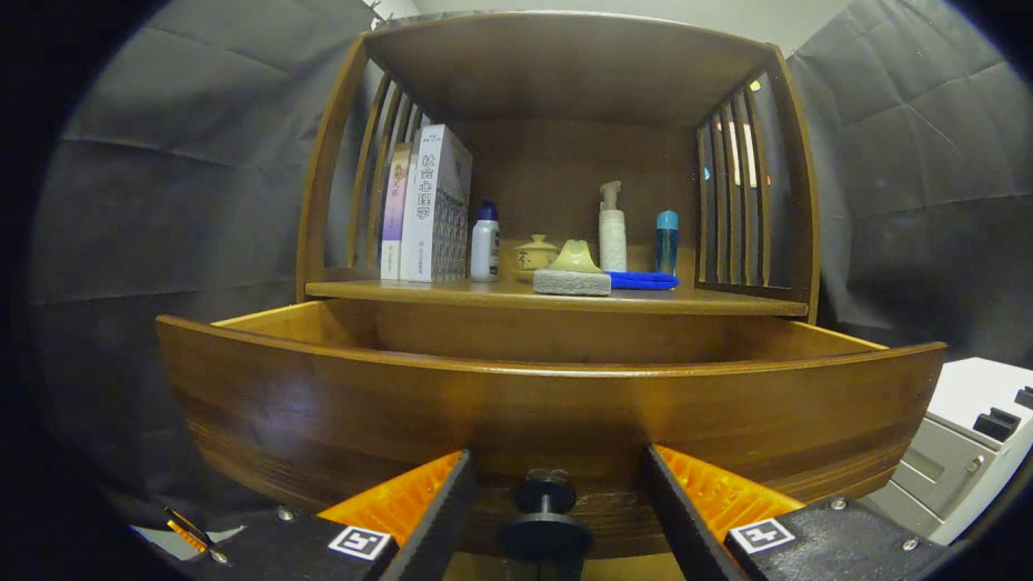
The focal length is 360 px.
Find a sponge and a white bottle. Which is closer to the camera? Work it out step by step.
Sponge: pixel (574, 283), depth ≈ 33.5 cm
White bottle: pixel (610, 217), depth ≈ 59.2 cm
Comparison: 33.5 < 59.2
Closer: sponge
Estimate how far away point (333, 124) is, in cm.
31.7
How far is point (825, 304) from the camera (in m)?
0.949
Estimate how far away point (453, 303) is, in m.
0.325
